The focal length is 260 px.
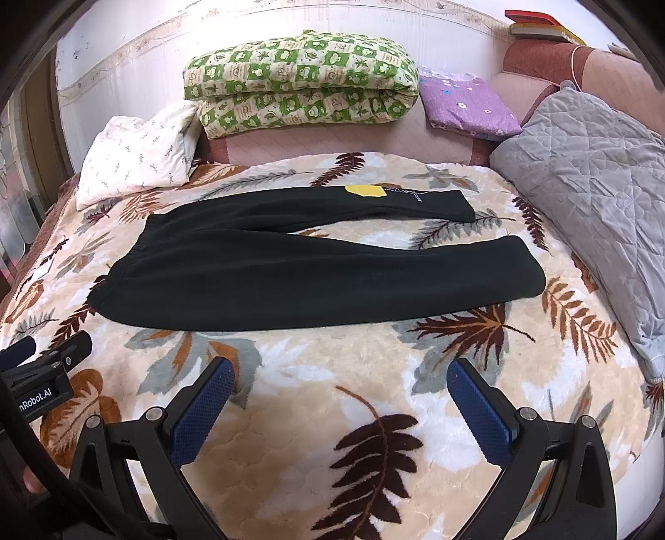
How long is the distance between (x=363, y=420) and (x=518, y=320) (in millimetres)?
194

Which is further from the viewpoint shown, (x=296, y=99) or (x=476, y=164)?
(x=476, y=164)

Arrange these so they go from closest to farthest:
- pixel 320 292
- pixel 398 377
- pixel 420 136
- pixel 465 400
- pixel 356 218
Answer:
pixel 465 400
pixel 398 377
pixel 320 292
pixel 356 218
pixel 420 136

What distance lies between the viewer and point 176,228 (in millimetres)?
324

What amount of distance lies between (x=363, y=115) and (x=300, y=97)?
139 mm

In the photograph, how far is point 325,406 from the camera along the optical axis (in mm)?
172

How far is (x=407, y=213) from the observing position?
361mm

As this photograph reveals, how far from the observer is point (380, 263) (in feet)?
0.901

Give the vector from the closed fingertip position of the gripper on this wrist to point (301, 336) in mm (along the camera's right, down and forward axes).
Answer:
(-34, 9, 90)

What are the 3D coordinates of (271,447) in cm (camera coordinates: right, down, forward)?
(-4.7, 11.2, 14.7)

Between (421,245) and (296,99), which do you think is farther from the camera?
(296,99)

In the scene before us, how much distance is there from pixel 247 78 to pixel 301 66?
10.6cm

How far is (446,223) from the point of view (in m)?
0.349

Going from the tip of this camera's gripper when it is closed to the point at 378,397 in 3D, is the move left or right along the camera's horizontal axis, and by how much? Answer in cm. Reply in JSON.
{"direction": "right", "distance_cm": 2.8}

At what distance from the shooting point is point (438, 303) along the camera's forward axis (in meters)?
0.240

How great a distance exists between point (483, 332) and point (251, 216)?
31.7cm

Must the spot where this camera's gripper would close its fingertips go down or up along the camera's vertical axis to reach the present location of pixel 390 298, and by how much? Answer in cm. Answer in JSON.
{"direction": "up", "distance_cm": 2.3}

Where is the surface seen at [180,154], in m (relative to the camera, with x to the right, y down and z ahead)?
(-0.359, -0.295, 0.440)

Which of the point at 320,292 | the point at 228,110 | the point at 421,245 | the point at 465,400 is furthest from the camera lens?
the point at 228,110

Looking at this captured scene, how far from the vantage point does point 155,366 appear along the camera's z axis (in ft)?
0.600

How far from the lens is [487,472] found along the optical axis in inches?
4.87

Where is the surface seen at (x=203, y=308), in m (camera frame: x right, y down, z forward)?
(-0.135, 0.023, 0.230)

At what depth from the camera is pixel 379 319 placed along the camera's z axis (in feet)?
0.759

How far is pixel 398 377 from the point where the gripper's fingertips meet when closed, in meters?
0.085

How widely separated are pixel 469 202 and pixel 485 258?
0.631 ft

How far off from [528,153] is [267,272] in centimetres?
59.2
